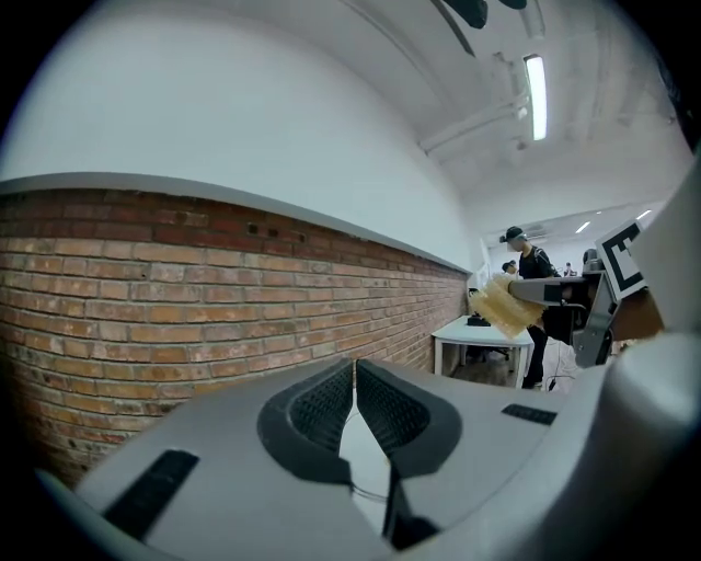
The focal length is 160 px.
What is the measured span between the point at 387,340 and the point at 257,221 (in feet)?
2.906

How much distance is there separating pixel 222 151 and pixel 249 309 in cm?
49.5

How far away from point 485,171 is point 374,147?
2846mm

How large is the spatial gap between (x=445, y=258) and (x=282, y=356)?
1.538 m

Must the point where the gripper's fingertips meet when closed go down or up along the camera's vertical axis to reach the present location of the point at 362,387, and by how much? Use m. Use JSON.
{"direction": "down", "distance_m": 0.019}

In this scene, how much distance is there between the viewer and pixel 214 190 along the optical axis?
0.346 metres

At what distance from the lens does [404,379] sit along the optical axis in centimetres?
7.7

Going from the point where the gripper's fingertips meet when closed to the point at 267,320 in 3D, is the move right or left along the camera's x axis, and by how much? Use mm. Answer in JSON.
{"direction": "left", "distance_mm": 296}

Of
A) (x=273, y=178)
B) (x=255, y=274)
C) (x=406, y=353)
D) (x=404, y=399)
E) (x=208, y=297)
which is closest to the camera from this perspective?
(x=404, y=399)

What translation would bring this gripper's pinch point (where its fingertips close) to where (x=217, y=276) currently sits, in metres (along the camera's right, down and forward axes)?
(-0.424, -0.058, 0.319)

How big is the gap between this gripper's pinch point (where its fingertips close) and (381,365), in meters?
0.018

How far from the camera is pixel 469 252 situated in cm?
252.6

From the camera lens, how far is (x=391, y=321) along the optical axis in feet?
3.211

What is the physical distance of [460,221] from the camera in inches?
89.97

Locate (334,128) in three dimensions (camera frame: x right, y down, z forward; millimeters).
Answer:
(-87, -741, 652)

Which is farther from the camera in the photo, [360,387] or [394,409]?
[360,387]

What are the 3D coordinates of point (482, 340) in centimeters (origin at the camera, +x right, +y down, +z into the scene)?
(98.4, 47.0, 101.9)

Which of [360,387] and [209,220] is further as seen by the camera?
[209,220]

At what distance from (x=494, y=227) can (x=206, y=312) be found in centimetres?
383.0

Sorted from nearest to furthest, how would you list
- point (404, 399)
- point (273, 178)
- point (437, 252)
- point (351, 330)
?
point (404, 399), point (273, 178), point (351, 330), point (437, 252)

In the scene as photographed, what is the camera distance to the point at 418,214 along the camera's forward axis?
1.146 metres

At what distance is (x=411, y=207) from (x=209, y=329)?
1255 millimetres

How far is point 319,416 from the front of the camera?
72mm

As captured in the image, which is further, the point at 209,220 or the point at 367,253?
the point at 367,253

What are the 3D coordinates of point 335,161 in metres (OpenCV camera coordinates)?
(-0.072, -0.509, 0.633)

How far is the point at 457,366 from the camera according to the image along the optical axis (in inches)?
77.35

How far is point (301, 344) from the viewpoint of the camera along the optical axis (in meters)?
0.589
